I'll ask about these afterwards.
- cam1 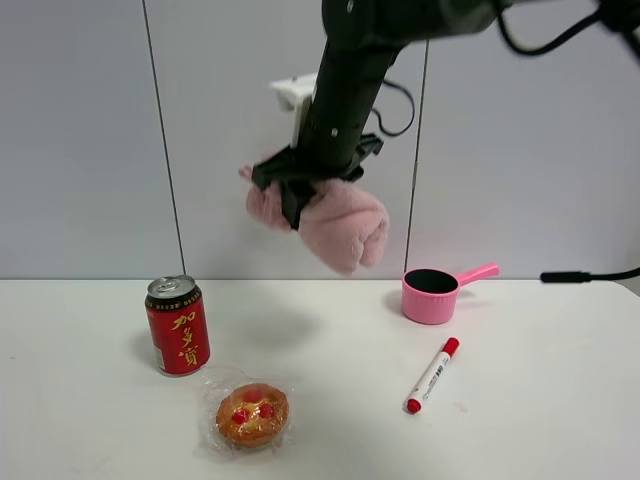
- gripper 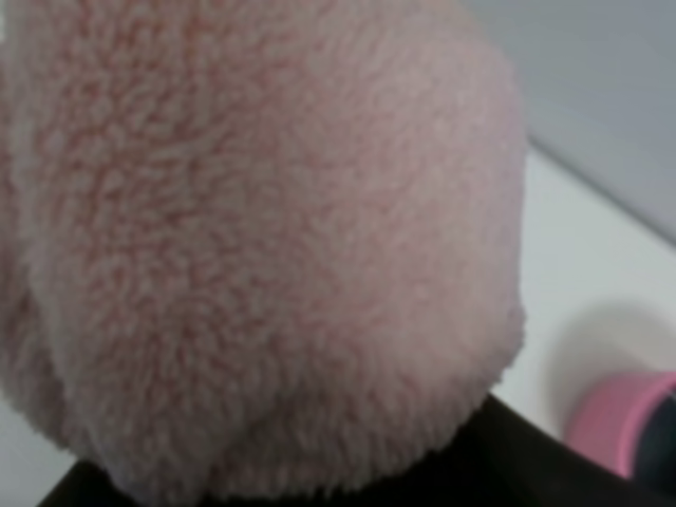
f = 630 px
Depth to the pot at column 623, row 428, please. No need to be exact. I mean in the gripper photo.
30 cm.
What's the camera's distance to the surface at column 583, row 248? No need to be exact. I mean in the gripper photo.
32 cm.
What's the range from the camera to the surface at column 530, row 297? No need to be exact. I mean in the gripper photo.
31 cm.
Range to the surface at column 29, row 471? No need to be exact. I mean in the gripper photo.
29 cm.
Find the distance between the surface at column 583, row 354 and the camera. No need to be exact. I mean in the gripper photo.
32 cm.
